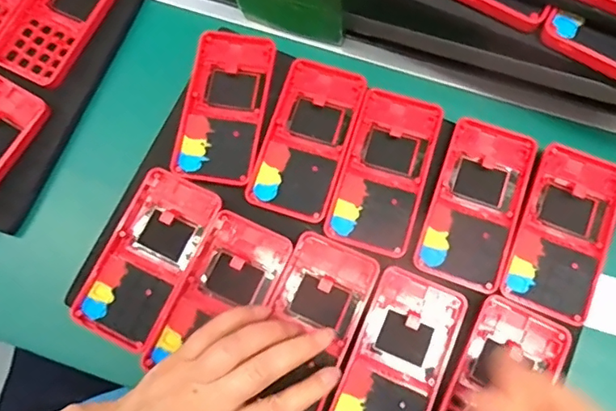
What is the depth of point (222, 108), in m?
0.408
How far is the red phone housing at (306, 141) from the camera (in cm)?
40.1
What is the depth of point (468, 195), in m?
0.388
